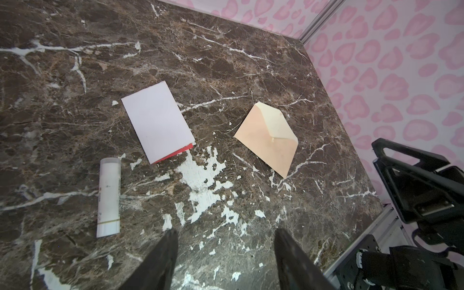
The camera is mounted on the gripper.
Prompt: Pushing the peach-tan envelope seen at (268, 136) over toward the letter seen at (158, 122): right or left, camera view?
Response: Left

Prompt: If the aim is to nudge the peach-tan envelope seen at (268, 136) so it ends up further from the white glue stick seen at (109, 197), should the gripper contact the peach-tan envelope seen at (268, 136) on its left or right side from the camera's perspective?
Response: Left

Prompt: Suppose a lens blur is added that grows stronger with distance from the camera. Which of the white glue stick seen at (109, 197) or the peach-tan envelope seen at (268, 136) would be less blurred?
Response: The white glue stick

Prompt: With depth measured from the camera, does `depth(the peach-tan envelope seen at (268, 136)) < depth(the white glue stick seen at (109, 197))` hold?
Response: No

